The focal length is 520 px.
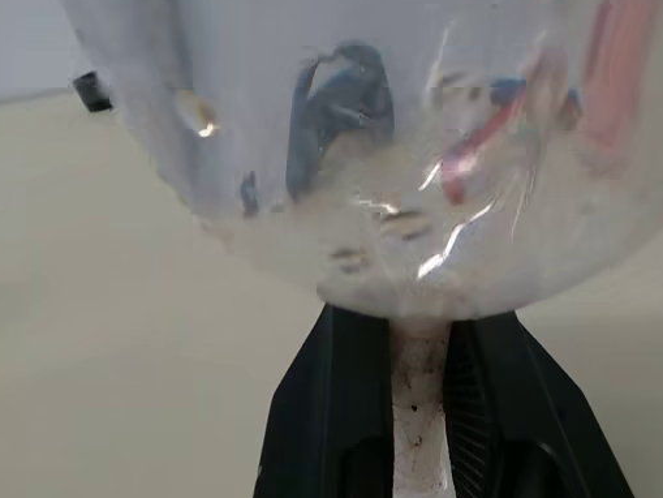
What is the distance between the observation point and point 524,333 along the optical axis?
0.241ft

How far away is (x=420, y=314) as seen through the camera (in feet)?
0.22

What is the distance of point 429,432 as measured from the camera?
0.09 meters

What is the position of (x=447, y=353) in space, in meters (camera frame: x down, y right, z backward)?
(0.015, 0.017, -0.073)

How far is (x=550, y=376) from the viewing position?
0.07m

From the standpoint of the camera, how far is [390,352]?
0.07 m

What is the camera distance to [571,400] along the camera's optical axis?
6.9cm

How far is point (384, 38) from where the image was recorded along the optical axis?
4.01 inches

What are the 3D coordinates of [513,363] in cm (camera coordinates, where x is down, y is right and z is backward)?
(1.5, 2.4, -6.7)

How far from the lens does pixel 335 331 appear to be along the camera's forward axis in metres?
0.07

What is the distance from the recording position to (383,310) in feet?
0.22
